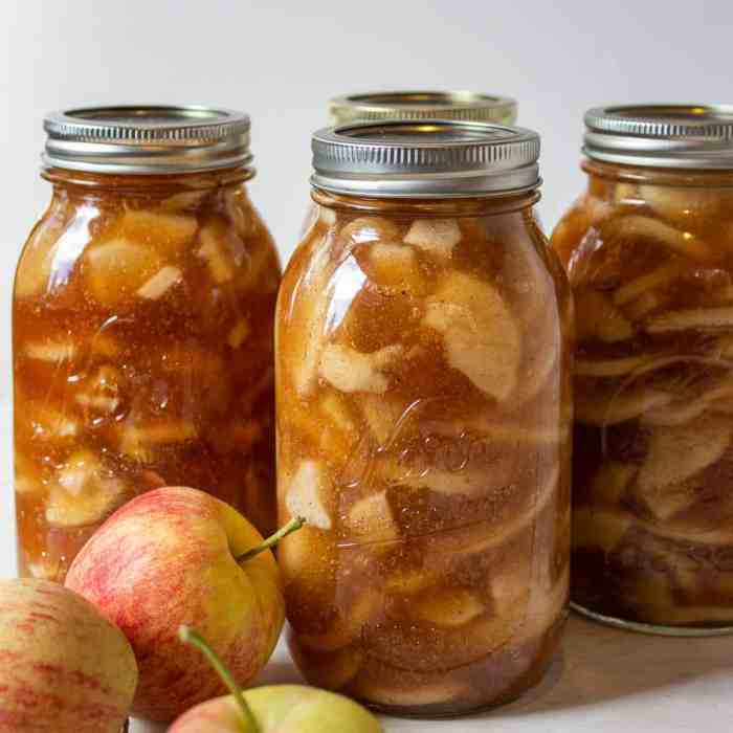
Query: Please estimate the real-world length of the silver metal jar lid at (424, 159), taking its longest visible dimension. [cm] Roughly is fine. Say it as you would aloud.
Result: seven centimetres
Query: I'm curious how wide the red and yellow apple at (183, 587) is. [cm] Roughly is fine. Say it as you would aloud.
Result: seven centimetres
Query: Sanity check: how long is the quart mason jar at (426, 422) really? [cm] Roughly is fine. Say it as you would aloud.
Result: nineteen centimetres
